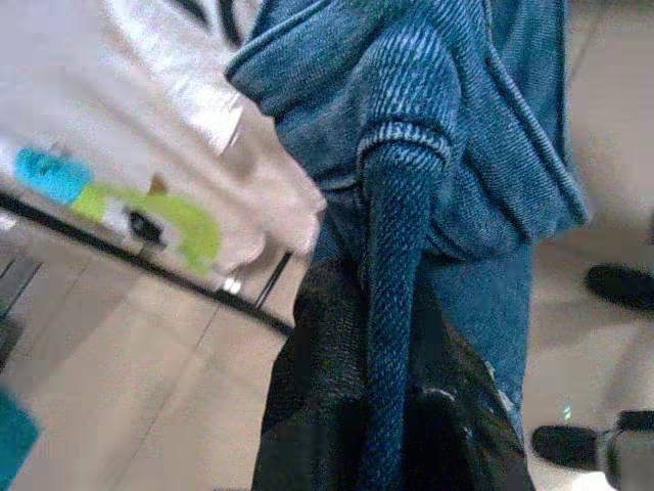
Tell me how far into the scene pixel (188,42) sits, measured from the camera.
a: 14.8 inches b: 6.9 inches
Answer:
a
Tell me the distance between pixel (188,42) and pixel (370,280).
a: 15.4 inches b: 7.1 inches c: 3.2 inches
Answer:
a
Estimate the camera's range to pixel (181,25).
a: 7.9 inches b: 4.3 inches c: 26.1 inches d: 14.4 inches
Answer:
d
